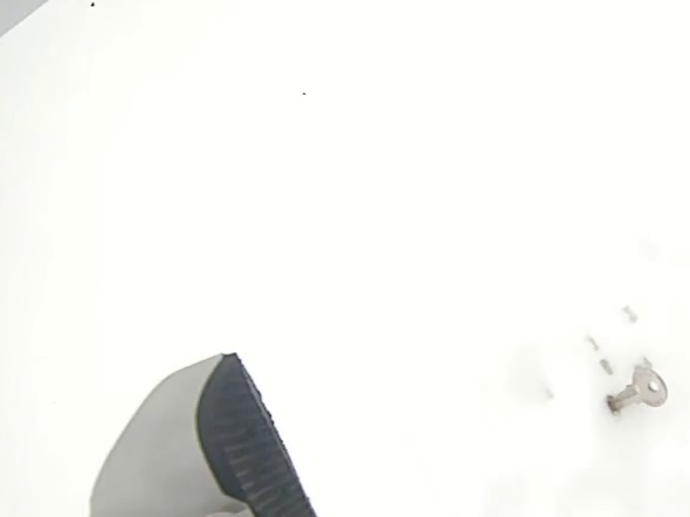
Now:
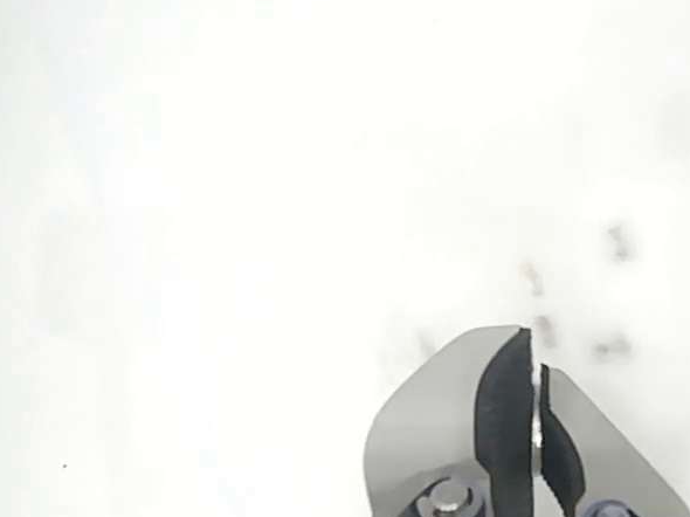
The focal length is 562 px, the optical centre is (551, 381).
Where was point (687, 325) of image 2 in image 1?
[688, 340]
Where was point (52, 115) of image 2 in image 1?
[332, 338]
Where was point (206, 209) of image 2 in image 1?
[426, 360]
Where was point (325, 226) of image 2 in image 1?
[490, 349]
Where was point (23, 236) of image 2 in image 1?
[325, 405]
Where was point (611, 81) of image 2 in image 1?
[609, 240]
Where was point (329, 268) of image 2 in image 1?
[497, 370]
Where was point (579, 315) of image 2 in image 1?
[632, 352]
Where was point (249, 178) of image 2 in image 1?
[446, 338]
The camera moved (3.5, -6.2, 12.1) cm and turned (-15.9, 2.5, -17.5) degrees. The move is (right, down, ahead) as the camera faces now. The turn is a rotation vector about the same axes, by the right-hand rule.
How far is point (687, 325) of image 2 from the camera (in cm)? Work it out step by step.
Match in image 1: (688, 340)
Lens distortion: small
Without the rotation = (688, 340) rotated by (15.9, -2.5, 17.5) degrees = (699, 222)
Disparity in y = 222 − 325 = -103 px
Pixels from centre = 222 − 381 = -159 px
Depth = (focal length × move down − pixels from centre × move ahead) ÷ disparity = (562 × (-6.2) − (-159) × 12.1) ÷ (-103) = (-3484.4 − (-1923.9)) ÷ (-103) = -1560.5 ÷ (-103) = 15.2 cm
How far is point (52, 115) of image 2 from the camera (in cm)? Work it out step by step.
Match in image 1: (332, 338)
Lens distortion: too large to triangulate
Depth by eye ≈ 14.6 cm
